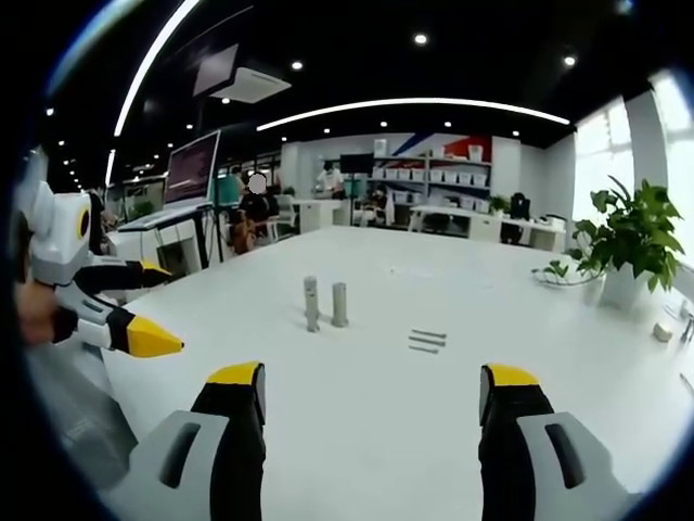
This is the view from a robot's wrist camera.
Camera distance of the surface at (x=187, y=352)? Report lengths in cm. Estimated at 23 cm.
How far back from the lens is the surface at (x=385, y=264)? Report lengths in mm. Depth: 627 mm.
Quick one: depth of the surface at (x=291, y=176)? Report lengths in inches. Somewhere near 221 in.
